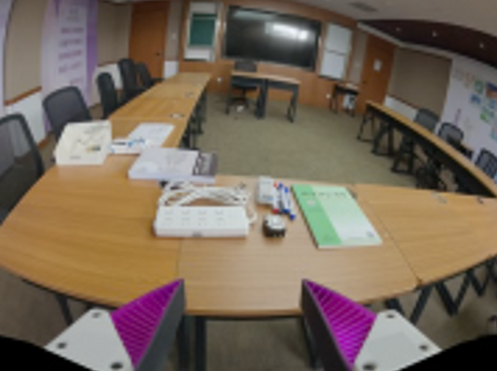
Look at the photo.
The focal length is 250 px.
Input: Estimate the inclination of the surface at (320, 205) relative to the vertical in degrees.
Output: 89°
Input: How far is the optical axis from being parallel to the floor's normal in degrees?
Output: 59°
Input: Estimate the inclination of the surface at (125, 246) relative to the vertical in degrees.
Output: 90°
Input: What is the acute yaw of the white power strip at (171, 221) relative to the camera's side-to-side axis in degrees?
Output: 9°
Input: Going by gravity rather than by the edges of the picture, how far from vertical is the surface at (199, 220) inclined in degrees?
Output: 89°
